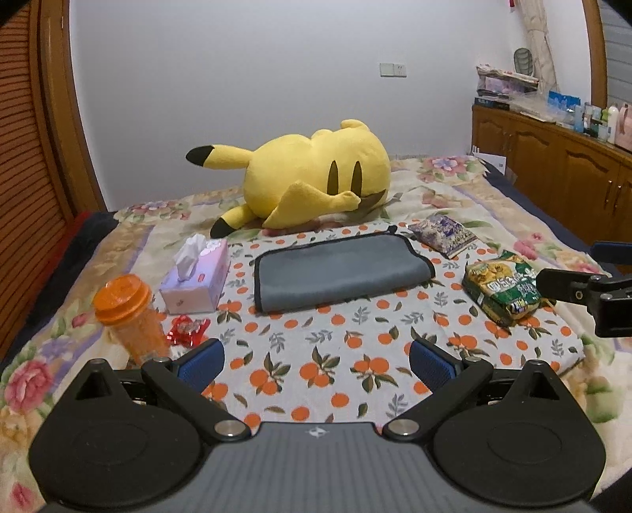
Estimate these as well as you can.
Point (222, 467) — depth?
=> 46 millimetres
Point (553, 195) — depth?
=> 1122 millimetres
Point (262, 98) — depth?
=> 1465 millimetres
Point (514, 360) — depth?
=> 330 millimetres
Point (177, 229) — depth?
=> 800 millimetres
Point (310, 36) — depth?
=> 1279 millimetres
